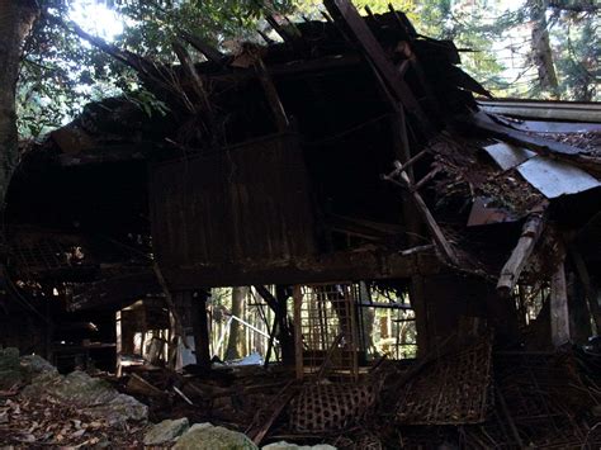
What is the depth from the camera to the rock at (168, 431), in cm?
492.0
